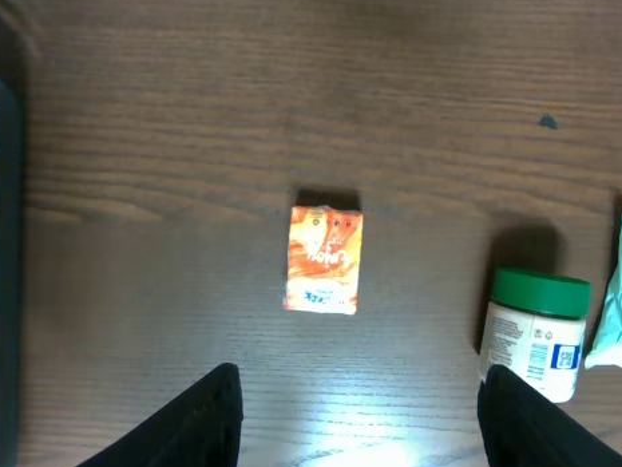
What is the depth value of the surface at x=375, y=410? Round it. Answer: 14 inches
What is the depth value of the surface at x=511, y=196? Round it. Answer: 13 inches
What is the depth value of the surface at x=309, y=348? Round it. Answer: 14 inches
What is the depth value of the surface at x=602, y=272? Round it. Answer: 13 inches
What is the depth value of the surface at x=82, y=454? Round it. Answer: 14 inches
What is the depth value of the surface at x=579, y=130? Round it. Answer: 13 inches
